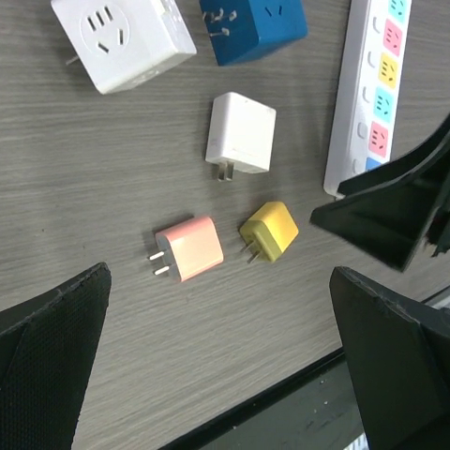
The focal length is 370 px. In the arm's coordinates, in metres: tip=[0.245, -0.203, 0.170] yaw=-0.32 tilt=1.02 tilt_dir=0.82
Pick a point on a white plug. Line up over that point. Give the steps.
White plug: at (127, 41)
Going straight down, the gripper lands at: (105, 252)
Offset right in the picture ≈ -0.008 m, ignoring height (the point only appears right of the landing spot because of the viewpoint)
Offset up in the picture ≈ 0.130 m
Picture right, in the arm's axes = (cos(yaw), sin(yaw)) = (cos(-0.32), sin(-0.32)) = (0.949, -0.315)
Picture up, in the arm's axes = (-sin(yaw), cos(yaw)) = (0.315, 0.949)
Move = offset right × picture right + offset up × picture up = -0.008 × (0.949, -0.315) + 0.130 × (0.315, 0.949) = (0.033, 0.126) m
New position = tip + move = (0.245, -0.203) + (0.033, 0.126) = (0.278, -0.077) m
Length of the move = √(0.033² + 0.126²) = 0.130 m
Lined up before the move (within 0.02 m)? 0.130 ≥ 0.02, so no
